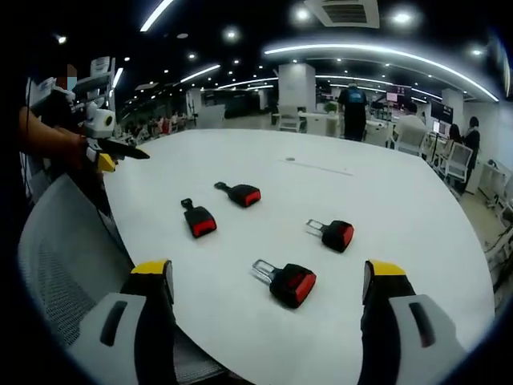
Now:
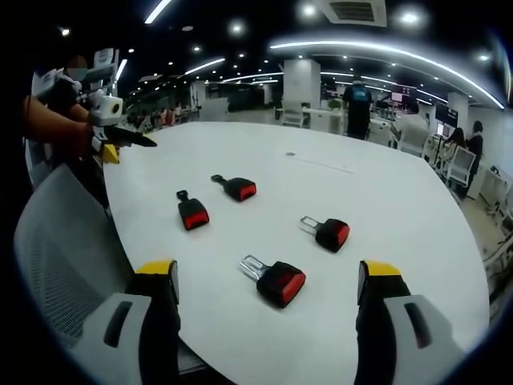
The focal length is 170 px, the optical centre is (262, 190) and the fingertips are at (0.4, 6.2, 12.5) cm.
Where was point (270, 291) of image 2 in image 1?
[283, 293]
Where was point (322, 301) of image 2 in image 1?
[333, 300]
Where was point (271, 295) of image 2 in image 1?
[284, 296]
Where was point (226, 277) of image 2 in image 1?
[238, 281]
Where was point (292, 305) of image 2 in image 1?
[304, 305]
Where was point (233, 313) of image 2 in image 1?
[248, 315]
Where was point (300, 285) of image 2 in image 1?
[311, 285]
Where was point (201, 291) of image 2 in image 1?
[212, 296]
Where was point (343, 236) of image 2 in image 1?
[348, 236]
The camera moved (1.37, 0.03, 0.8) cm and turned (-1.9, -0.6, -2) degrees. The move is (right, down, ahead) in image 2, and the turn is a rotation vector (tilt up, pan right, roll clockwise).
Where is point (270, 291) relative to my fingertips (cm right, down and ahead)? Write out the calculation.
Same point in image 1: (283, 293)
Lens distortion: too large to triangulate
Depth by eye ≈ 17.3 cm
Right of the camera ≈ 0.9 cm
Down from the camera ≈ 11.8 cm
Offset = (right, down, depth) - fingertips = (0.9, 11.8, 17.3) - (0.4, 6.2, 12.5) = (0.5, 5.6, 4.8) cm
Between the fingers? no
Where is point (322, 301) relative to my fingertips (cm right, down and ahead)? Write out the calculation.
Same point in image 1: (333, 300)
Lens distortion: too large to triangulate
Depth by eye ≈ 17.2 cm
Right of the camera ≈ 7.7 cm
Down from the camera ≈ 14.1 cm
Offset = (right, down, depth) - fingertips = (7.7, 14.1, 17.2) - (0.4, 6.2, 12.5) = (7.3, 7.9, 4.7) cm
Between the fingers? no
